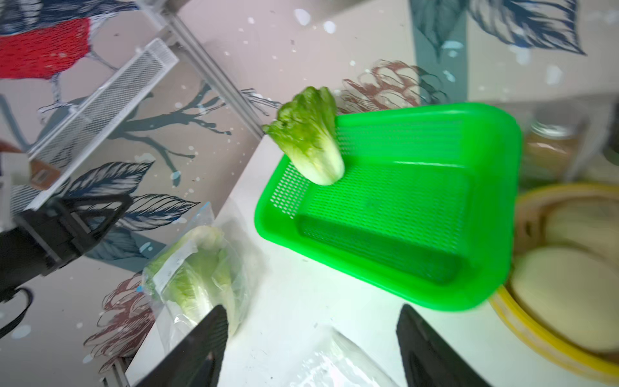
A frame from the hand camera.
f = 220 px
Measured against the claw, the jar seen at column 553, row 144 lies right.
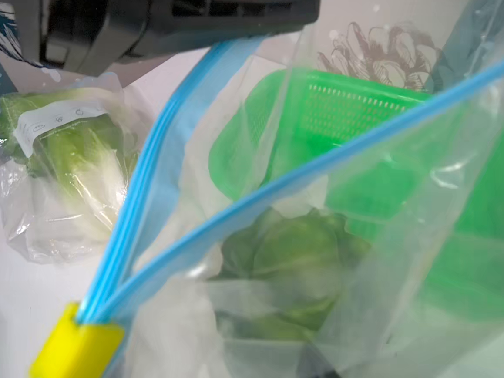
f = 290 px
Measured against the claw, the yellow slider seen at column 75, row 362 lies left.
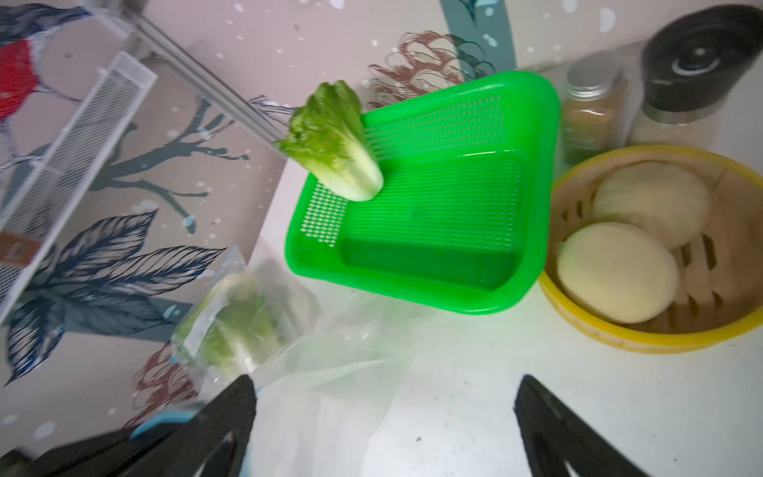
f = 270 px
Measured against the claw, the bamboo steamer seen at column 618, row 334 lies right.
